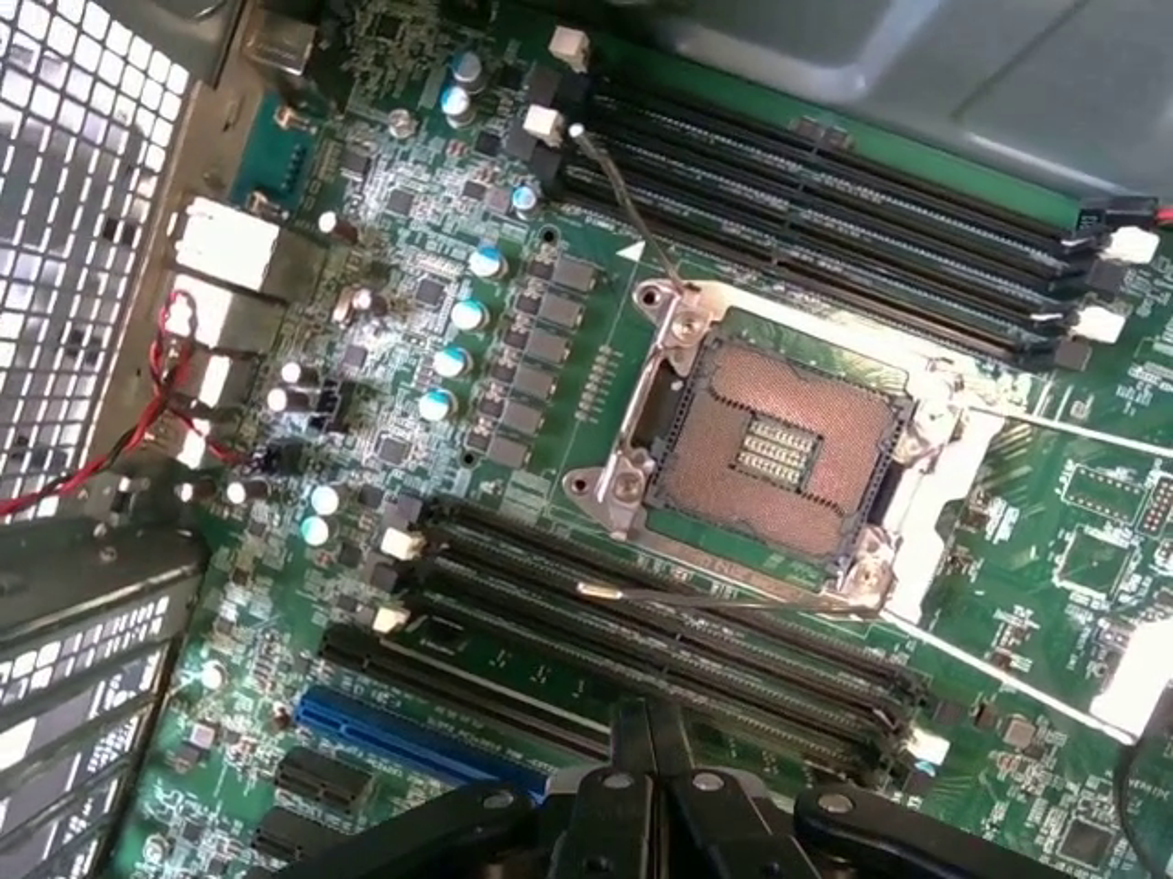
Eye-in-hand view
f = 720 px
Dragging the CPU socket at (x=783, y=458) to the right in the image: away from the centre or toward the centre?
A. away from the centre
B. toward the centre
A.
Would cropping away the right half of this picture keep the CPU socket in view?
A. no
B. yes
A.
